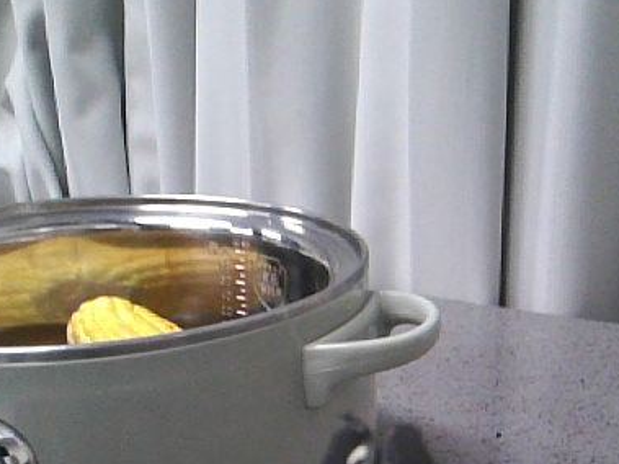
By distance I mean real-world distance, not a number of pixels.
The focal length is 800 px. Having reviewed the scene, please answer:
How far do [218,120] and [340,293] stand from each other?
1.736 ft

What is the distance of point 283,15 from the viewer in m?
0.760

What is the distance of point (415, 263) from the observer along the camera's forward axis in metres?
0.726

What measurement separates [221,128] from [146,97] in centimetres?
11.6

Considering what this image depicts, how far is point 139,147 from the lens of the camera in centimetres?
89.3

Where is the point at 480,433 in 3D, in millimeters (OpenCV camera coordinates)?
(103, 121, 469)

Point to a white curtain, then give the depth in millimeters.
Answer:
[500, 85], 677 millimeters

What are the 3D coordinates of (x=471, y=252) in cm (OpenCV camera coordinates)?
(14.5, 1.8, 70.6)

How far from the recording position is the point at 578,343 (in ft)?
1.990

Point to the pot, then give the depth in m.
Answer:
(93, 463), 0.259 m

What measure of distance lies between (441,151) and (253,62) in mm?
202

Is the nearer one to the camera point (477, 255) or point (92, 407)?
point (92, 407)

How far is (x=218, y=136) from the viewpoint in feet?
2.668

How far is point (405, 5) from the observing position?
2.233 feet

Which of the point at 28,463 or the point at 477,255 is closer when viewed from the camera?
the point at 28,463

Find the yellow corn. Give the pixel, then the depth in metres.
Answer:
[120,321], 0.400 metres

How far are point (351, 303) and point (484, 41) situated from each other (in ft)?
1.376

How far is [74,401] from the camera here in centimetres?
25.3

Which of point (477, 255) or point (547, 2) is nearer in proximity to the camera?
point (547, 2)

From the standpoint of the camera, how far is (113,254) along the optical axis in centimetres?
47.7
